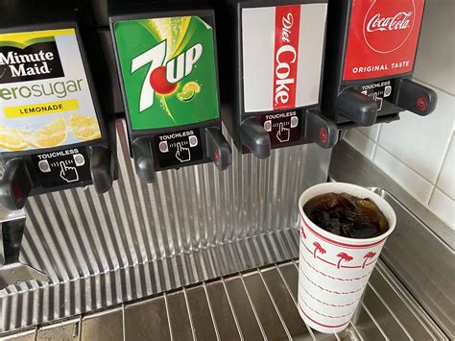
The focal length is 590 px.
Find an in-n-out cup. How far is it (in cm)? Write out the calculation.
Pixel: (336, 263)
Opposite edges: (321, 330), (351, 184)
Size in pixels = √((351 − 321)² + (330 − 184)²) = 149 px
Physical size ≈ 16.1 cm
Distance from the camera = focal length × physical size / size in pixels = 590 × 16.1 / 149 = 63.8 cm
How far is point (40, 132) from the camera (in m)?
0.503
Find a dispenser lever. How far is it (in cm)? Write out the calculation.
Pixel: (102, 168)
Opposite edges: (100, 145), (104, 192)
Size in pixels = √((104 − 100)² + (192 − 145)²) = 47 px
Physical size ≈ 4.0 cm
Distance from the camera = focal length × physical size / size in pixels = 590 × 4.0 / 47 = 50.2 cm
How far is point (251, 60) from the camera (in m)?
0.506
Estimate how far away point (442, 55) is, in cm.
70.6
